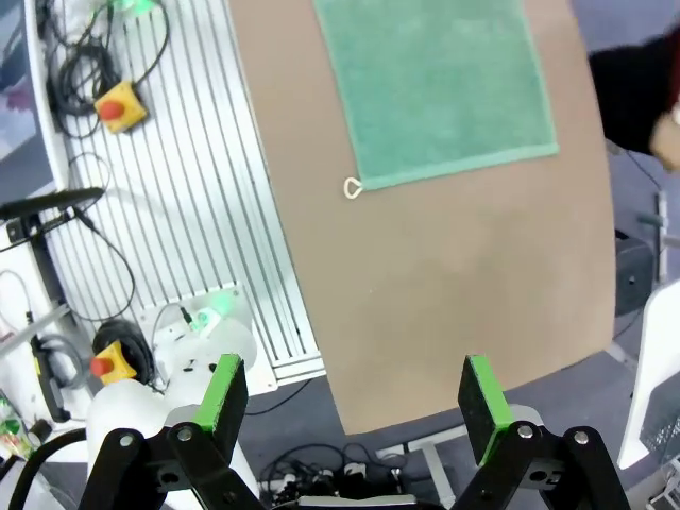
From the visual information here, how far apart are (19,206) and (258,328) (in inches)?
19.66

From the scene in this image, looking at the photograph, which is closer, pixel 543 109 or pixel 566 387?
pixel 543 109

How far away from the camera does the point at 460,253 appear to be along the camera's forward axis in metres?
0.601

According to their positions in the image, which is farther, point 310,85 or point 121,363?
point 121,363

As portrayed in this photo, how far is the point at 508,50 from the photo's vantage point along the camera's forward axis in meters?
0.526

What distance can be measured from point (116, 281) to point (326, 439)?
134.8 centimetres

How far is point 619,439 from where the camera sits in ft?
6.369

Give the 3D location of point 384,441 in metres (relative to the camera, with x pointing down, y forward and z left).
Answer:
(0.870, 1.740, -0.208)

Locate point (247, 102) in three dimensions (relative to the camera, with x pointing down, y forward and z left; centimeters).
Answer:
(-29.3, 65.0, 17.2)

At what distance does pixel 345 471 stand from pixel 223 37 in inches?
71.61

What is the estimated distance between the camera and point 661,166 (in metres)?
1.507

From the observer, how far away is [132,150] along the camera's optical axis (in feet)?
2.136

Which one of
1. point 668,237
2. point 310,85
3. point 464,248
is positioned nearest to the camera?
point 310,85

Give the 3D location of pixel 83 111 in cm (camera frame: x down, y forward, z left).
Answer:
(-29.9, 59.8, 50.8)

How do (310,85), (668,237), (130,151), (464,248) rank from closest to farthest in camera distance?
(310,85) < (464,248) < (130,151) < (668,237)

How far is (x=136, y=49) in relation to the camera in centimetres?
60.0

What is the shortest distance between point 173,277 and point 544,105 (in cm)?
75.5

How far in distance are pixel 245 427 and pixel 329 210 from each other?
146.0 cm

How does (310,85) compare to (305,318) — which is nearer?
(310,85)

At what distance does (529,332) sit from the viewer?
2.128ft

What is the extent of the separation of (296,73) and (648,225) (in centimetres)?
201.5

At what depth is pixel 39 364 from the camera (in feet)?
2.108

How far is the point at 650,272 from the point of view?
117.3 cm
